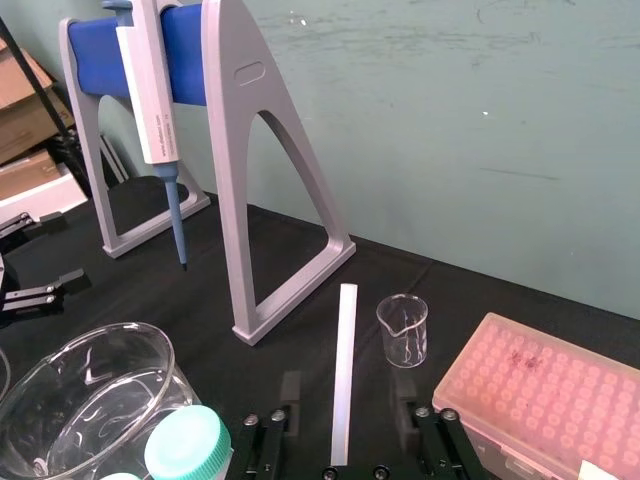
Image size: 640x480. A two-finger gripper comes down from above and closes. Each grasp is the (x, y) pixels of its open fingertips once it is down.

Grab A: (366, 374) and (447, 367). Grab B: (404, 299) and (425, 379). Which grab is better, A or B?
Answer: B

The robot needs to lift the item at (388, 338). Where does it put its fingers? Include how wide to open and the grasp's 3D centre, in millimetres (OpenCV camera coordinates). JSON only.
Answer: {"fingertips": [[366, 338], [442, 335]], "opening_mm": 61, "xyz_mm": [65, 74, 322]}

